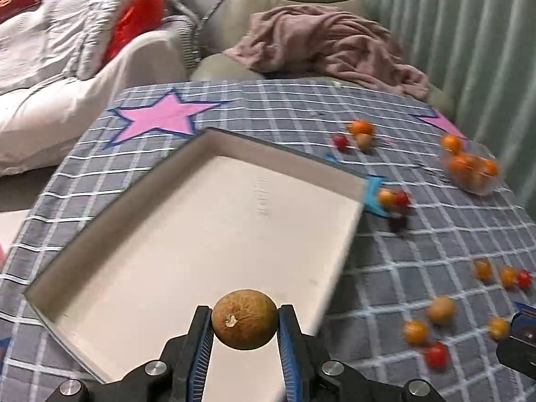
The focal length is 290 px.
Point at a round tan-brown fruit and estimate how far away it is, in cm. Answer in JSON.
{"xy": [246, 317], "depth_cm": 10.6}
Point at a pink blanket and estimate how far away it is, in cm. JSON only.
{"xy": [302, 38], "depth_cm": 77.5}
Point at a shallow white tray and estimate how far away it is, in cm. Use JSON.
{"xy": [233, 213], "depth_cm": 28.8}
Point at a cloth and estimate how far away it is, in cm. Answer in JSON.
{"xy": [390, 278], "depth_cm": 24.0}
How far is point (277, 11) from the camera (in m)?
0.781
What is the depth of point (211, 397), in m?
0.173
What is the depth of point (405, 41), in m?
1.008
